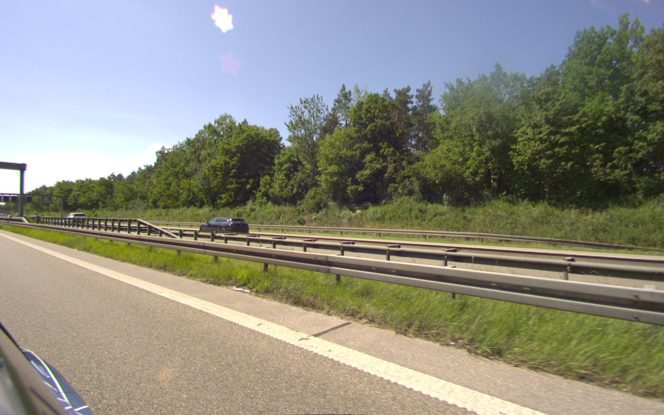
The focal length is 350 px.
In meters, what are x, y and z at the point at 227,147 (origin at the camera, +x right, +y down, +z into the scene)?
(-15.49, -8.82, 53.66)

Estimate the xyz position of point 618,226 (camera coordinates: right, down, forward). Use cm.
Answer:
(1754, 119, 2073)

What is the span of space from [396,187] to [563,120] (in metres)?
14.5

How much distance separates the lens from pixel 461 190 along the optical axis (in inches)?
1246

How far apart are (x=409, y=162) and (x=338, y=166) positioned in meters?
8.53

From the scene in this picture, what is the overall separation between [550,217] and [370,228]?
47.0 ft

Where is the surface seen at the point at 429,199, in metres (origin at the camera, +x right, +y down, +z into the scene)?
(10.18, -0.67, 34.12)

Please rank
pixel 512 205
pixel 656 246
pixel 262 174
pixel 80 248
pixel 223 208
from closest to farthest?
pixel 80 248 → pixel 656 246 → pixel 512 205 → pixel 262 174 → pixel 223 208

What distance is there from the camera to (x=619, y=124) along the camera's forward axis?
24020mm

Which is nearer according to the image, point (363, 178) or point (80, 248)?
point (80, 248)

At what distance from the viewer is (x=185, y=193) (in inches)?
2532

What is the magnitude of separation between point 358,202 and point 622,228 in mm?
24339

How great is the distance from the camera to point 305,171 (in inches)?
1765

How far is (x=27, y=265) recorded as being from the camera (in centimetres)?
1007

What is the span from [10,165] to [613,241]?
5340cm

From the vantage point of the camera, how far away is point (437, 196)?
33078mm

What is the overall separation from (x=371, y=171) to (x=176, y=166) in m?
49.5

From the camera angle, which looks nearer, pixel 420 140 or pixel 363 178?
pixel 363 178

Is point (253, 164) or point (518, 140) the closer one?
point (518, 140)

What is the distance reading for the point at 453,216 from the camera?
28346mm

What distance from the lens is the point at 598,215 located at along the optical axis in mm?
22062

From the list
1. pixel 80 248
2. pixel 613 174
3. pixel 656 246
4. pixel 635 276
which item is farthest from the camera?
pixel 613 174

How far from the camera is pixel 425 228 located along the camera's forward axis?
28952mm
